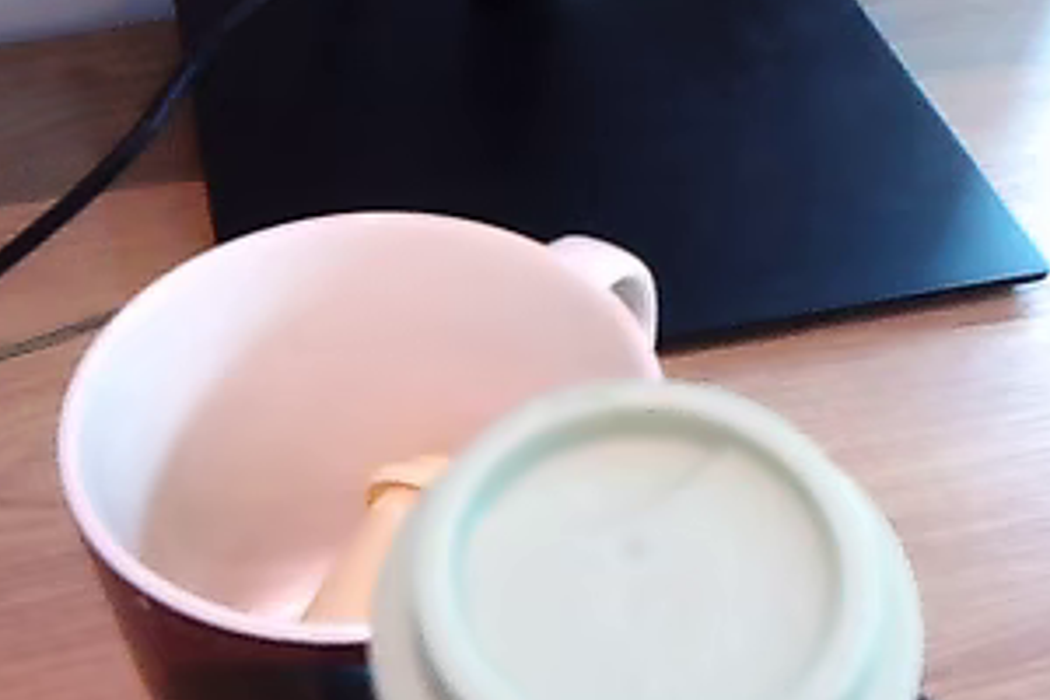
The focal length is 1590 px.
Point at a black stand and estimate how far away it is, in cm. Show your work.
Position in the image: (614, 92)
Endpoints: (284, 1), (976, 165)
Span in pixels = sqrt((976 - 284)^2 + (165 - 1)^2) = 711 px
Physical span: about 19.0 cm
Depth = focal length * physical span / span in pixels = 1590 * 19.0 / 711 = 42.5 cm
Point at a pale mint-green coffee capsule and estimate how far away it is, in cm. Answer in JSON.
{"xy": [649, 631], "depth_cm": 9.7}
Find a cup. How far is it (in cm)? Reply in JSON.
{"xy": [316, 418], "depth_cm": 26.3}
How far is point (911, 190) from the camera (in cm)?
37.9
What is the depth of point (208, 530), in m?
0.255
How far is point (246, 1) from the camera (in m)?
0.430
